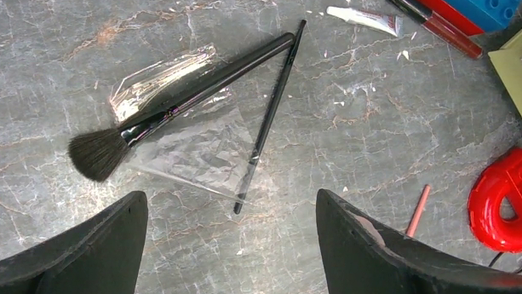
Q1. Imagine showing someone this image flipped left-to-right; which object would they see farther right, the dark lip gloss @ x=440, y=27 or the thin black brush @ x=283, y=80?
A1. the thin black brush

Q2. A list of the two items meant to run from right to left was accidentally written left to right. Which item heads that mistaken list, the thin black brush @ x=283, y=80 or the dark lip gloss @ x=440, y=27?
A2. the thin black brush

